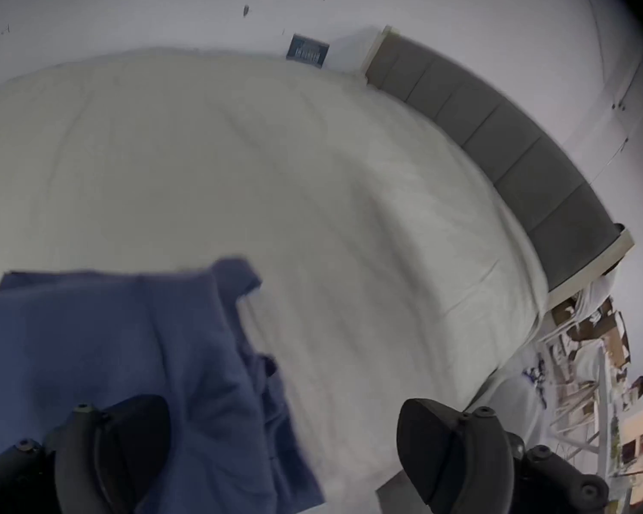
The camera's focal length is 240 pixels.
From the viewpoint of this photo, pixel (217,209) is 20.7 centimetres away.
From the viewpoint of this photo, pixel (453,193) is 49.8 centimetres away.
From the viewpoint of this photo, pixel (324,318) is 19.9 centimetres away.
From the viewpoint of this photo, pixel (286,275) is 20.3 centimetres away.
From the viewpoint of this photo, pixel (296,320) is 18.6 centimetres away.
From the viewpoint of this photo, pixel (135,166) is 19.0 centimetres away.
